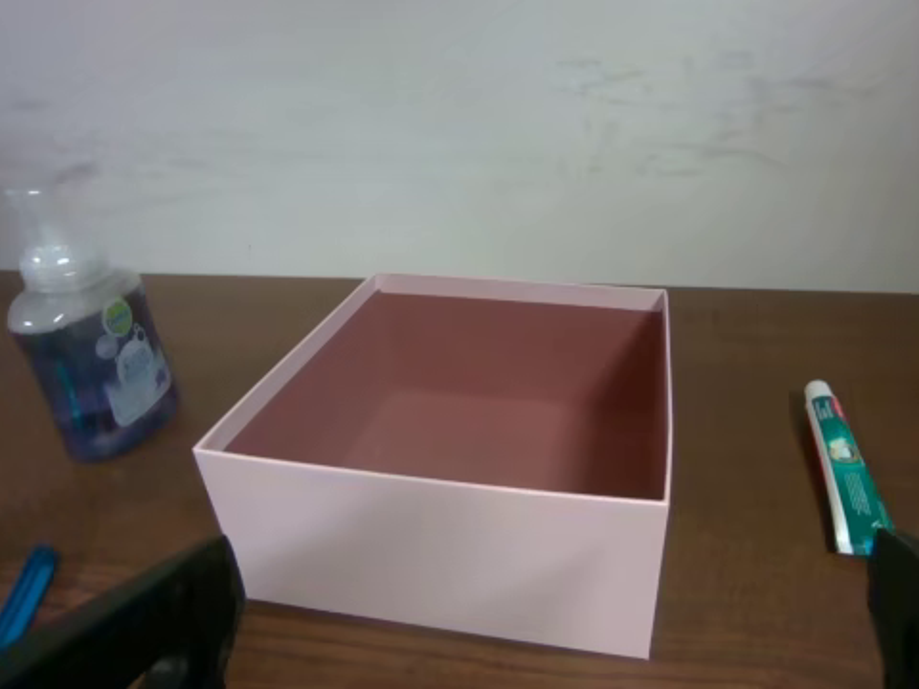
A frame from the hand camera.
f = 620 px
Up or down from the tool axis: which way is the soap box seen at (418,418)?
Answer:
Down.
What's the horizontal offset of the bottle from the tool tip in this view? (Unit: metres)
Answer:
0.267 meters left.
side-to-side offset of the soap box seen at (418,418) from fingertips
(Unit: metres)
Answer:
0.084 meters left.
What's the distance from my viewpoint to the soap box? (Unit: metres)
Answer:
0.427 meters.
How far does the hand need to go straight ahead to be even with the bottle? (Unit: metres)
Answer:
0.255 meters.
